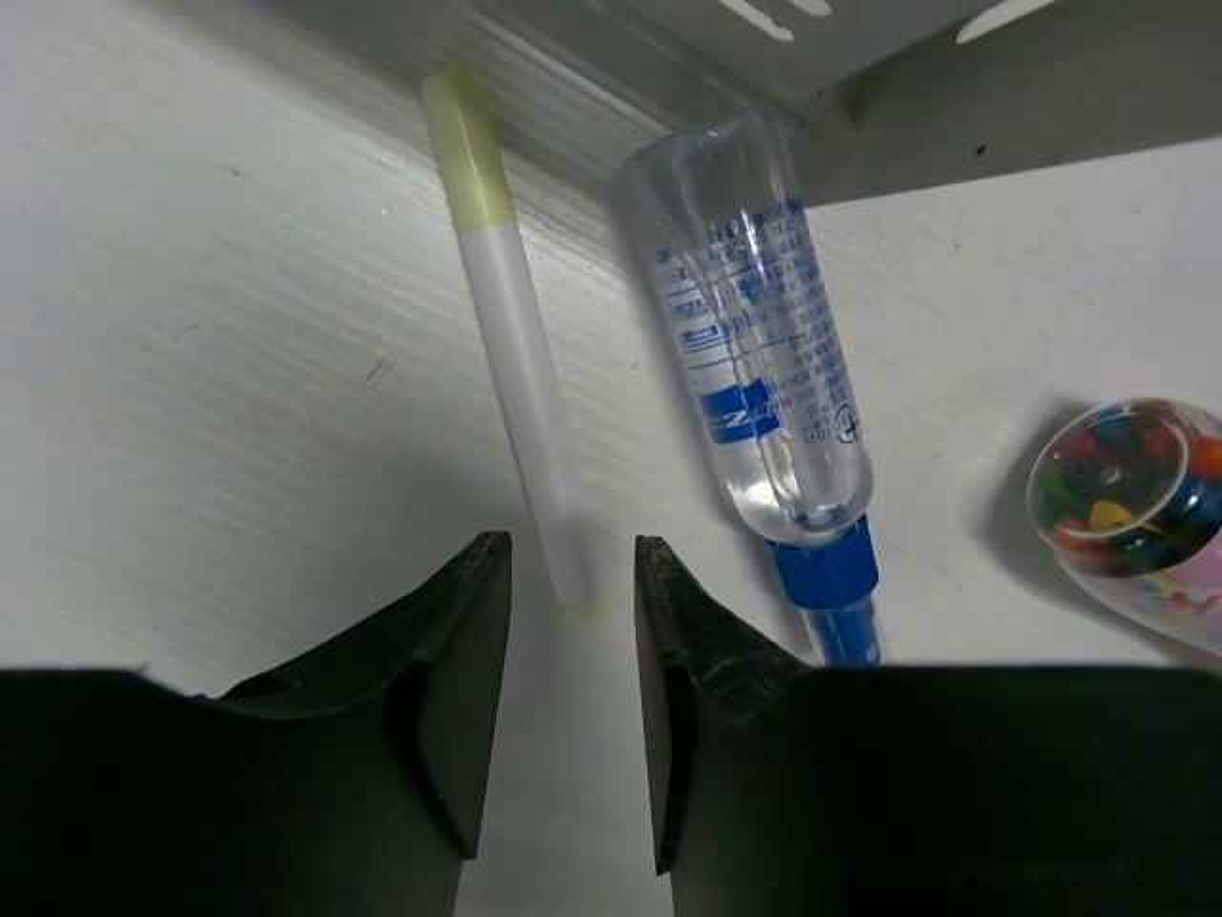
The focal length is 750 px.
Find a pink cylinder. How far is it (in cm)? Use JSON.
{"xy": [1137, 497], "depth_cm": 16.2}
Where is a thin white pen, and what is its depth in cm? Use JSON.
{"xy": [512, 365], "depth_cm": 16.8}
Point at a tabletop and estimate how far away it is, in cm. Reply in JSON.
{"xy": [212, 383], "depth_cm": 16.1}
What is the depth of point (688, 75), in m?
0.160
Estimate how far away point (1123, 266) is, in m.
0.187
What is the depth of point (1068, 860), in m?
0.029
